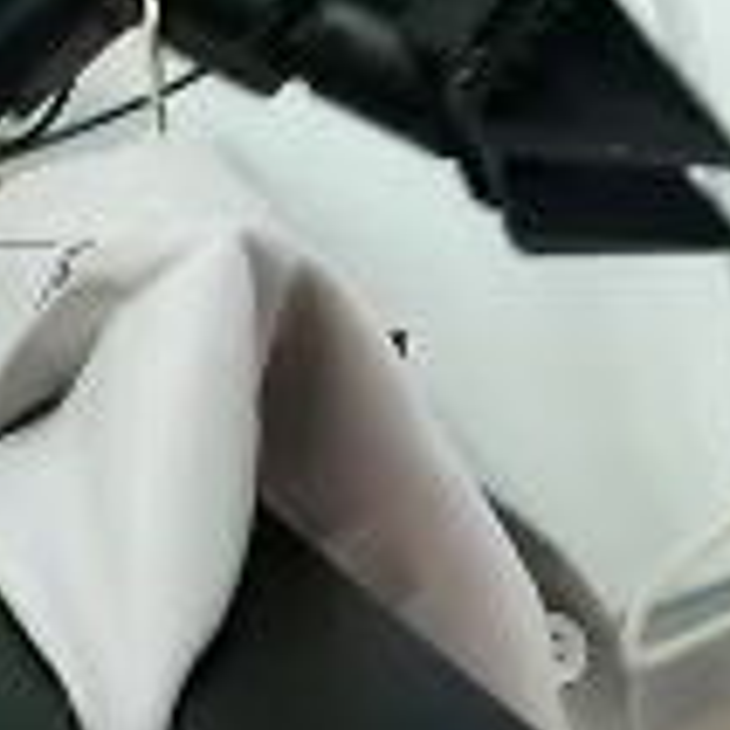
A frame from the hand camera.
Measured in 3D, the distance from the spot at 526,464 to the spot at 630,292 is 0.17m.
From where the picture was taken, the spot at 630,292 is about 1.42m away.
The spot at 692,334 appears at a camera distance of 1.43m.
